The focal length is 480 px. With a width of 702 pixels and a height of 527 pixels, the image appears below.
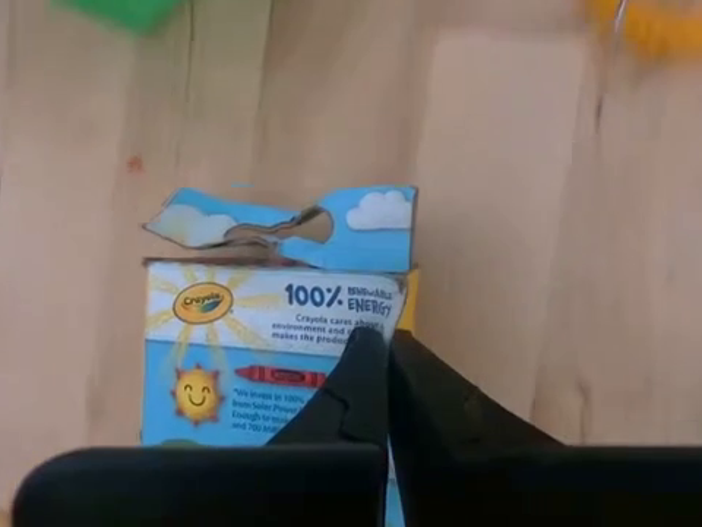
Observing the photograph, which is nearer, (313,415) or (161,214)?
(313,415)

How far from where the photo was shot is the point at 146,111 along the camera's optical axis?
0.151 m

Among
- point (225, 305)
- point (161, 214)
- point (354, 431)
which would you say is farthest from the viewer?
point (161, 214)

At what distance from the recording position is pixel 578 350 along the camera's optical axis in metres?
0.125

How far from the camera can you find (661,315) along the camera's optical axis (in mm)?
121

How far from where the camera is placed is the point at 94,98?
0.512 feet

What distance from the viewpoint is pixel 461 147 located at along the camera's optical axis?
132 mm

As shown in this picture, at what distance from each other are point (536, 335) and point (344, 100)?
8.5 centimetres

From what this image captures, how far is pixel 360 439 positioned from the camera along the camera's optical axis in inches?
2.36

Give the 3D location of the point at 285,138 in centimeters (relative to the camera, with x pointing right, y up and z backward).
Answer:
(-1.9, 3.7, -14.2)

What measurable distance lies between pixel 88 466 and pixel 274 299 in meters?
0.085

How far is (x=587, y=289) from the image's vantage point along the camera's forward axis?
12.5 centimetres

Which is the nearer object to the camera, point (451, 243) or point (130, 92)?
point (451, 243)

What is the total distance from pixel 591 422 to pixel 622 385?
0.040 feet

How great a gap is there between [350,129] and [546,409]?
94 mm

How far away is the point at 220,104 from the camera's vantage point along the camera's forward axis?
0.479 ft

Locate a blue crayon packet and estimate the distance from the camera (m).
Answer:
[268, 314], 0.119 m

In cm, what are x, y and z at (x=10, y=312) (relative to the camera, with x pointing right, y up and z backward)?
(-11.6, -1.7, -15.9)
